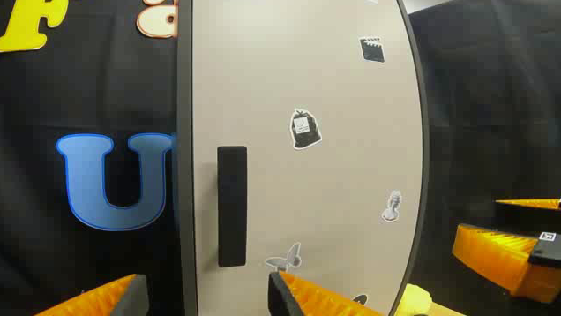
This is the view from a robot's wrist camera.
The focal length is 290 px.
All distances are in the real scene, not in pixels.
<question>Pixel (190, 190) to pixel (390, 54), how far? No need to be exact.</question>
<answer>37 cm</answer>
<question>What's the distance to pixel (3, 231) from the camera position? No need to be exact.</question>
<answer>48 cm</answer>
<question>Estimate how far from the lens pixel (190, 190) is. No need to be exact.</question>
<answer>29 cm</answer>
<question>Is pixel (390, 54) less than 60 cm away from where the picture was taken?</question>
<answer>yes</answer>
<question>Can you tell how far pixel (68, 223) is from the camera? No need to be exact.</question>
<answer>59 cm</answer>
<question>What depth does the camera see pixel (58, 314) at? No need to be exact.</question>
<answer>8 cm</answer>
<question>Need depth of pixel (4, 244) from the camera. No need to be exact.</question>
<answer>48 cm</answer>
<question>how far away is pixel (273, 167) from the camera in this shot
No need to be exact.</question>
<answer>32 cm</answer>
